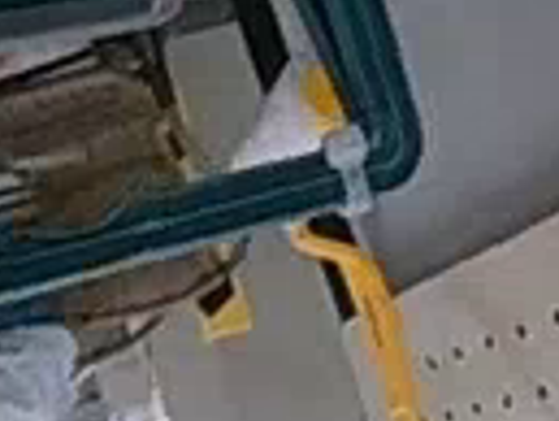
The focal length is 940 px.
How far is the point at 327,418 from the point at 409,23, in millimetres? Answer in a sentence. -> Measured point to point, the point at 327,418 and the point at 409,23 are 1881 mm apart.
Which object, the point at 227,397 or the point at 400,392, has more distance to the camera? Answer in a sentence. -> Of the point at 227,397 and the point at 400,392, the camera is farther from the point at 227,397.
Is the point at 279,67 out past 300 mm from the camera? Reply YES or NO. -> YES
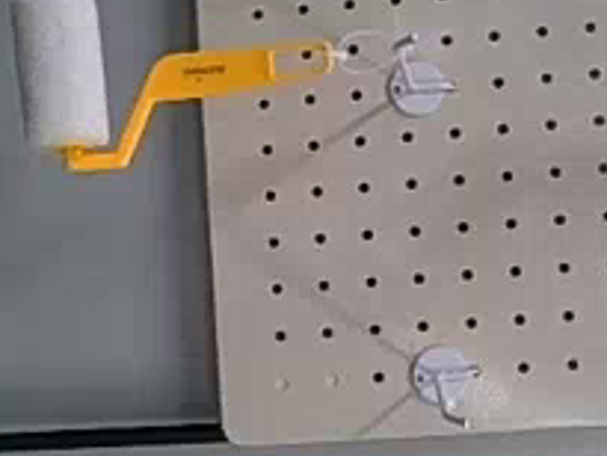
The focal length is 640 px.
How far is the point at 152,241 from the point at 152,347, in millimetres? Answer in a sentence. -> Measured point to point, the point at 152,241 and the point at 152,347 are 72 mm apart.
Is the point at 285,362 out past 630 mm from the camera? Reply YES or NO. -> NO
